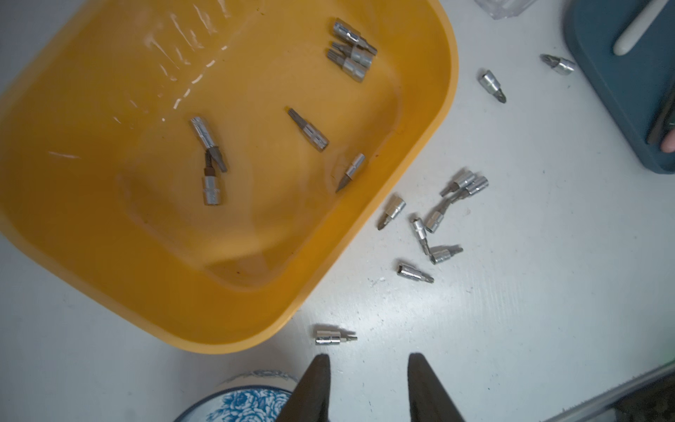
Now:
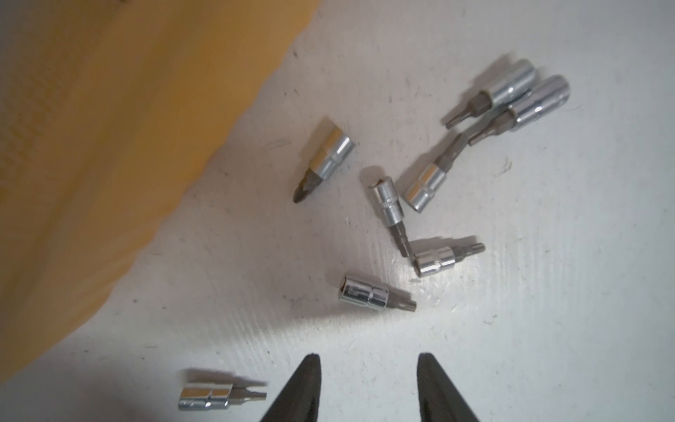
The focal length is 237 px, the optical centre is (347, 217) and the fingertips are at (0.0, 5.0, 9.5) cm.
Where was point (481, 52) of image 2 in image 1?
[452, 167]
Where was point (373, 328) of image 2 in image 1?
[412, 295]
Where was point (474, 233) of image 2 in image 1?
[457, 243]
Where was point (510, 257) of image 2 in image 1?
[475, 255]
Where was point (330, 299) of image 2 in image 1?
[392, 278]
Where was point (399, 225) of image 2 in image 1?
[424, 239]
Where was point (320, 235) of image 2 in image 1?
[387, 246]
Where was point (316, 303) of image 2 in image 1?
[384, 282]
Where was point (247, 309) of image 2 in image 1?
[349, 286]
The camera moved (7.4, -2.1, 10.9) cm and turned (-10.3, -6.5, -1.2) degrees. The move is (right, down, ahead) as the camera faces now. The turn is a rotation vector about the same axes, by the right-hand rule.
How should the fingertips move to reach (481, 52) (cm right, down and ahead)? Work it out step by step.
Match in image 1: (452, 167)
Lens distortion: small
With the camera's turn undone = (452, 167) rotated by (10.3, 6.5, 1.2) degrees = (495, 118)
Disparity in y = 118 - 52 = 66 px
Pixels from centre = 118 - 217 = -99 px
Depth = (focal length * move down - pixels from centre * move ahead) / disparity = (237 * (-2.1) - (-99) * 10.9) / 66 = (-497.7 - (-1079.1)) / 66 = 581.4 / 66 = 8.8 cm
Right of the camera: about 5.0 cm
Down from the camera: about -5.8 cm
Offset = (right, down, depth) - fingertips = (5.0, -5.8, 8.8) - (0.0, 5.0, 9.5) = (5.0, -10.8, -0.7) cm
Would the fingertips close on that exact spot? no
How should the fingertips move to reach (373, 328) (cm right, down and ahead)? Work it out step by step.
Match in image 1: (412, 295)
Lens distortion: small
With the camera's turn undone = (412, 295) rotated by (10.3, 6.5, 1.2) degrees = (437, 254)
Disparity in y = 254 - 328 = -74 px
Pixels from centre = 254 - 217 = 37 px
Depth = (focal length * move down - pixels from centre * move ahead) / disparity = (237 * (-2.1) - 37 * 10.9) / (-74) = (-497.7 - 403.3) / (-74) = -901 / (-74) = 12.2 cm
Right of the camera: about 1.3 cm
Down from the camera: about 5.3 cm
Offset = (right, down, depth) - fingertips = (1.3, 5.3, 12.2) - (0.0, 5.0, 9.5) = (1.3, 0.3, 2.7) cm
Would the fingertips close on that exact spot? no
